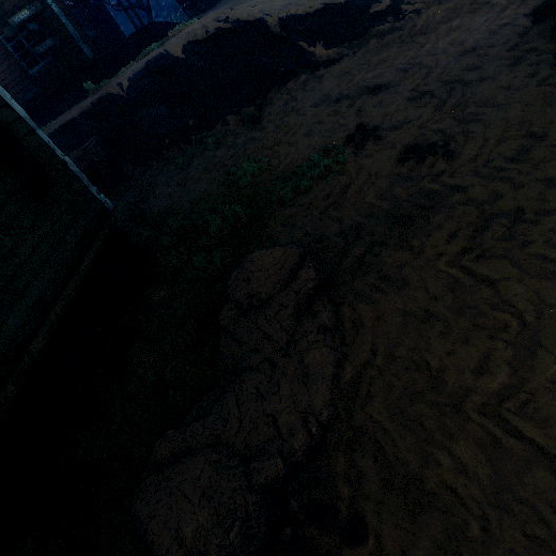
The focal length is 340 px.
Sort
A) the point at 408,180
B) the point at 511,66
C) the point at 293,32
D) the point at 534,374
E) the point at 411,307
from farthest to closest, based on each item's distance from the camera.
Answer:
the point at 293,32, the point at 511,66, the point at 408,180, the point at 411,307, the point at 534,374

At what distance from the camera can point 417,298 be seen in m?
3.27

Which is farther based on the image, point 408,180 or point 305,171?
point 305,171

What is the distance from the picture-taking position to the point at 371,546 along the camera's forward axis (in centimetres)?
223

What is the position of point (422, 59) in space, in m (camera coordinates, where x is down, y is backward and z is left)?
(-4.20, -6.73, -2.75)

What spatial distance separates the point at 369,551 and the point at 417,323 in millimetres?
1733

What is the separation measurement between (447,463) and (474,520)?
31 cm

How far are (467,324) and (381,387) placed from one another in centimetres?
87

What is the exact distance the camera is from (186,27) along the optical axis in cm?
1189

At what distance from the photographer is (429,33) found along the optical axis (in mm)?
7544

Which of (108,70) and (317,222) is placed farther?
(108,70)

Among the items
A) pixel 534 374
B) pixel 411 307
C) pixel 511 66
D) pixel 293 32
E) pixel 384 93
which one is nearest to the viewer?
pixel 534 374

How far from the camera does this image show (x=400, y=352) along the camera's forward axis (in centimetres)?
299

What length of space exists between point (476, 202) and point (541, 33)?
152 inches

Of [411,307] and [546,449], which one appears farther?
[411,307]

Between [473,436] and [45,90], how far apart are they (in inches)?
770

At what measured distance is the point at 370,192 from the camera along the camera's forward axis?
467 centimetres

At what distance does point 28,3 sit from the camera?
12.8 metres

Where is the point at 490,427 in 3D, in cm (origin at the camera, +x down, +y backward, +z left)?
(98, -238, -139)

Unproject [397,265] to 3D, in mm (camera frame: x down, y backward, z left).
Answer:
(-134, -3676, -1229)

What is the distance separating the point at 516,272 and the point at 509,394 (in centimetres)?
110

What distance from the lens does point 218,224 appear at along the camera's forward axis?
5905 mm

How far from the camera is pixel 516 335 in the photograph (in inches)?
107
